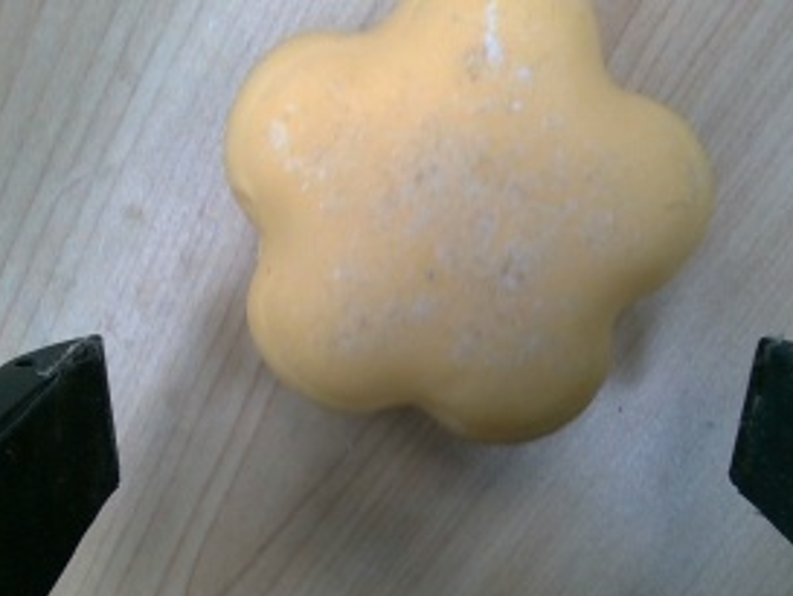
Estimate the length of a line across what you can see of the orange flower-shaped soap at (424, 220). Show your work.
Real size ≈ 5.9 cm
Edge pixels: (254, 220), (704, 220)
Size in the image = 704 - 254 = 450 px
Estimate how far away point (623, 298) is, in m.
0.09
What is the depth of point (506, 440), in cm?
9.3
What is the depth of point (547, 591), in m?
0.12
